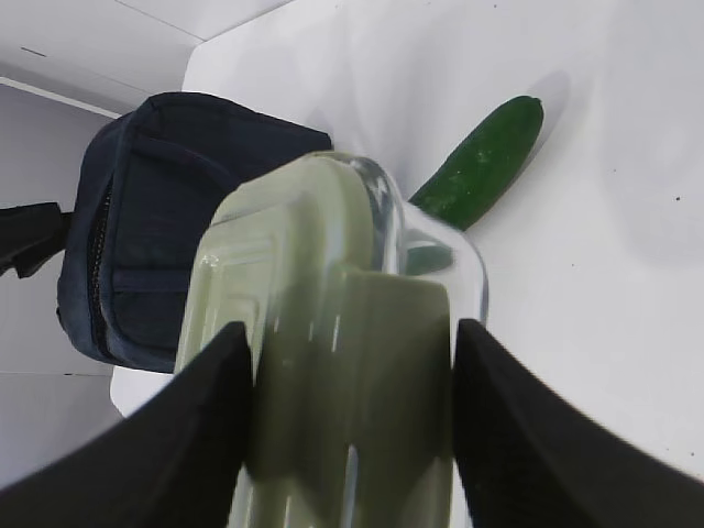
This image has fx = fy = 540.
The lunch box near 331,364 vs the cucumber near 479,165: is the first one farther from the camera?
no
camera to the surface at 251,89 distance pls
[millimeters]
729
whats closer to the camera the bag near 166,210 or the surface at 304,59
bag near 166,210
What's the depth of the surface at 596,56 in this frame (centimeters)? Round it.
34
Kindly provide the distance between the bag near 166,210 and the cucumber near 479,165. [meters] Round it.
0.23
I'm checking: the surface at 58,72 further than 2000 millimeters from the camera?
no
